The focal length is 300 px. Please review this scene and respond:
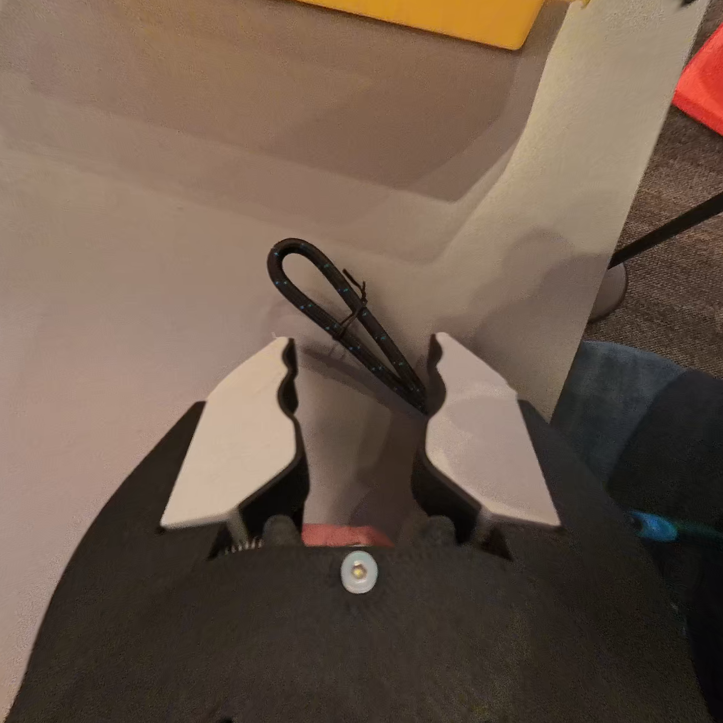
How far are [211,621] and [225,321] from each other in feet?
0.450

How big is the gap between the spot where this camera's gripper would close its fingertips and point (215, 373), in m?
0.078

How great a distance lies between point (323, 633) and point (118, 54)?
0.946ft

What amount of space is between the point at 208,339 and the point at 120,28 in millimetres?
195

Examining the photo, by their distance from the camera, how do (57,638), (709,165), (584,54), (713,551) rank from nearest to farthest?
1. (57,638)
2. (713,551)
3. (584,54)
4. (709,165)

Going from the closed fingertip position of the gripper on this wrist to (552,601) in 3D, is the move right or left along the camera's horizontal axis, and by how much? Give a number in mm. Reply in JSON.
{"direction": "right", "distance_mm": 28}

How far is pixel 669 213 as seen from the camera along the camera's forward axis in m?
0.834

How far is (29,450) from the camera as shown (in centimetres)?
15.7

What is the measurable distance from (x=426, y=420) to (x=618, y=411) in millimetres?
131

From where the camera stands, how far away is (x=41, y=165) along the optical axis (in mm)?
172

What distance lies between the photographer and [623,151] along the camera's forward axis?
0.152 m

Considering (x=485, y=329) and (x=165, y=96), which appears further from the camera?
(x=165, y=96)

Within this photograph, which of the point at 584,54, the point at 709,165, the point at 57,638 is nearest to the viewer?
the point at 57,638

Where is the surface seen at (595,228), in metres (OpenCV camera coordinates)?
(0.116, -0.065, 0.149)

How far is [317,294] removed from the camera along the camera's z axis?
156 millimetres

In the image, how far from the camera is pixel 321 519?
0.145 meters

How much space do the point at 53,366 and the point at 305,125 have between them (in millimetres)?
187

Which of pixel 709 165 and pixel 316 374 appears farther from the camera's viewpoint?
pixel 709 165

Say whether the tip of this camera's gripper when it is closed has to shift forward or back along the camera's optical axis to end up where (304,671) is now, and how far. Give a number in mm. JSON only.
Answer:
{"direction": "back", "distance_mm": 103}

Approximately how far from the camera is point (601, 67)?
0.157m

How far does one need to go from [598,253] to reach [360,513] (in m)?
0.171

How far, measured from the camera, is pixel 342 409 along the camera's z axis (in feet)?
0.491

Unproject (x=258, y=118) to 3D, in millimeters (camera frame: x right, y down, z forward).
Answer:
(-57, -134, 167)

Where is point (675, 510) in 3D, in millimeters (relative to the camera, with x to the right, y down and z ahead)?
(154, 73, 149)

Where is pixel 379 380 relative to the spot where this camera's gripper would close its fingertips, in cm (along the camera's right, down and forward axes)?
(0.8, 2.0, 0.7)

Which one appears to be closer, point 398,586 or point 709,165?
point 398,586

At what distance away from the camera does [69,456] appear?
0.512ft
